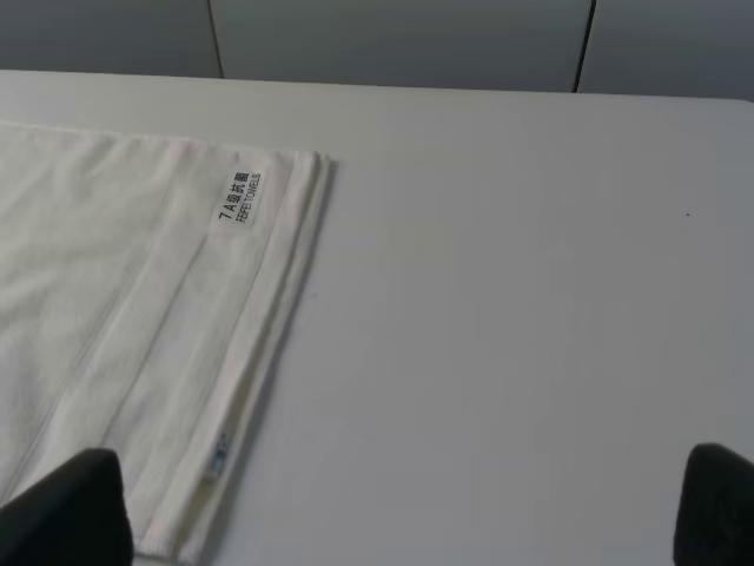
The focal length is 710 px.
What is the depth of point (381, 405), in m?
0.43
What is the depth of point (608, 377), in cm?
44.5
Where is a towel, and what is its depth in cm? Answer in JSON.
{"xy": [156, 252], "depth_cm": 51.9}
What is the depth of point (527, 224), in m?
0.54
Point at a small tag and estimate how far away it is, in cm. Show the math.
Position in the image: (237, 206)
Endpoints: (221, 195), (258, 205)
Size in pixels = sqrt((258 - 221)^2 + (205 - 195)^2) = 38 px
Physical size ≈ 3.1 cm
Depth = focal length * physical size / size in pixels = 710 * 3.1 / 38 = 57.9 cm
